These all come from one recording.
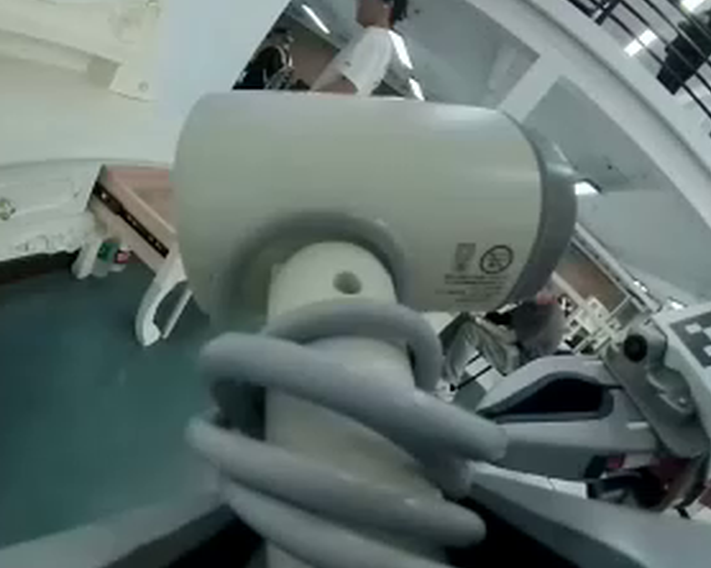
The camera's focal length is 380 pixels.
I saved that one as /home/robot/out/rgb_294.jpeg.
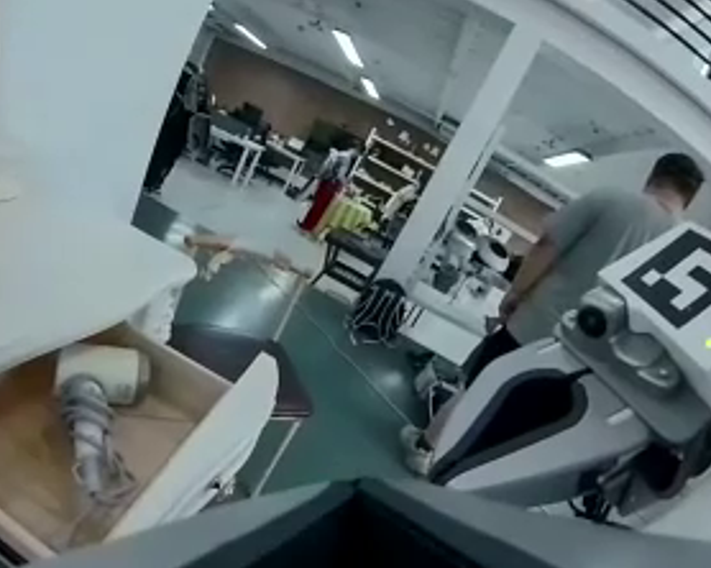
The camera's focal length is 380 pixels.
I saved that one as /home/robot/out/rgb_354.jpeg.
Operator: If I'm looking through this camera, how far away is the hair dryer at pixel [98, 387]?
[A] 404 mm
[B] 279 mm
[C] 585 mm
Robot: A
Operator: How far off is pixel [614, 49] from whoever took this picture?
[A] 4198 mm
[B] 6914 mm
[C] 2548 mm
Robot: C
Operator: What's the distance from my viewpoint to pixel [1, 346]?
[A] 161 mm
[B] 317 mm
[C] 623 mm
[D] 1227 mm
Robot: B
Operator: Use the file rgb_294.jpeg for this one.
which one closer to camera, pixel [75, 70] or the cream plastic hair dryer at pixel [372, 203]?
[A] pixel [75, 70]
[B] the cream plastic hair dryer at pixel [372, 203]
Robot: B
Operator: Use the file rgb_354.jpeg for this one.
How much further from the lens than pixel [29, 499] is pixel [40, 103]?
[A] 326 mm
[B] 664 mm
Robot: A
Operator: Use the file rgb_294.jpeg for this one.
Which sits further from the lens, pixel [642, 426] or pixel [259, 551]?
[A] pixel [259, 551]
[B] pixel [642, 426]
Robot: B
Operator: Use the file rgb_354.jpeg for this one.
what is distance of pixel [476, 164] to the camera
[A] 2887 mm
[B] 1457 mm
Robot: A
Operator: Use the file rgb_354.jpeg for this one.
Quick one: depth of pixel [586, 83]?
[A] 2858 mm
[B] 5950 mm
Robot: A
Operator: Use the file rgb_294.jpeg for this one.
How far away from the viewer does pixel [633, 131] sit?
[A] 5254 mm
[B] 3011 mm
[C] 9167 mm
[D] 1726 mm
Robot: B
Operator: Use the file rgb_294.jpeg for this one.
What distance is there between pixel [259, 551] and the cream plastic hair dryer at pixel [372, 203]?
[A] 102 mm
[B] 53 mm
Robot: A
